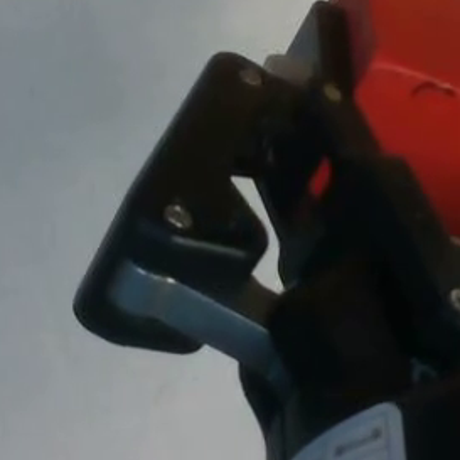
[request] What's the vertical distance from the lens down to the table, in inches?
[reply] approximately 14.2in
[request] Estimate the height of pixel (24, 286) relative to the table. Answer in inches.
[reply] approximately 0.0in
